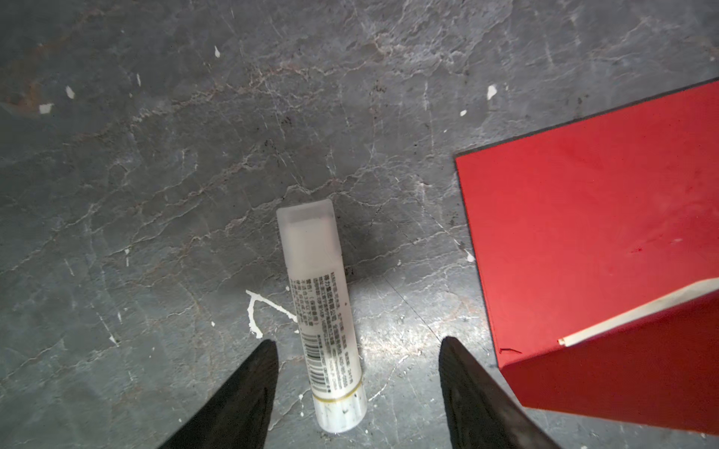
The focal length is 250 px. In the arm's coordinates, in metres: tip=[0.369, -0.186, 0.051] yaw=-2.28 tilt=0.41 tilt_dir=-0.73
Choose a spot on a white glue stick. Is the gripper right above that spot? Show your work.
White glue stick: at (308, 225)
Spot straight below the gripper: (356, 326)
Gap right in the picture ≈ -0.020 m
Gap up in the picture ≈ 0.045 m
Picture right, in the arm's axes = (cos(yaw), sin(yaw)) = (cos(-2.28), sin(-2.28)) = (-0.651, -0.759)
Picture up, in the arm's axes = (-sin(yaw), cos(yaw)) = (0.759, -0.651)
Move = gap right × picture right + gap up × picture up = -0.020 × (-0.651, -0.759) + 0.045 × (0.759, -0.651) = (0.047, -0.014) m
Goal = tip + move = (0.369, -0.186) + (0.047, -0.014) = (0.416, -0.200) m
Length of the move = √(0.047² + (-0.014)²) = 0.049 m
Lined up (within 0.02 m)? 0.049 ≥ 0.02, so no
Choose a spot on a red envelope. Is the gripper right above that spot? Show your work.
Red envelope: at (592, 198)
Spot straight below the gripper: (356, 326)
Gap right in the picture ≈ 0.121 m
Gap up in the picture ≈ 0.055 m
Picture right, in the arm's axes = (cos(yaw), sin(yaw)) = (cos(-2.28), sin(-2.28)) = (-0.651, -0.759)
Picture up, in the arm's axes = (-sin(yaw), cos(yaw)) = (0.759, -0.651)
Move = gap right × picture right + gap up × picture up = 0.121 × (-0.651, -0.759) + 0.055 × (0.759, -0.651) = (-0.037, -0.128) m
Goal = tip + move = (0.369, -0.186) + (-0.037, -0.128) = (0.332, -0.314) m
Length of the move = √((-0.037)² + (-0.128)²) = 0.133 m
Lined up (within 0.02 m)? 0.133 ≥ 0.02, so no
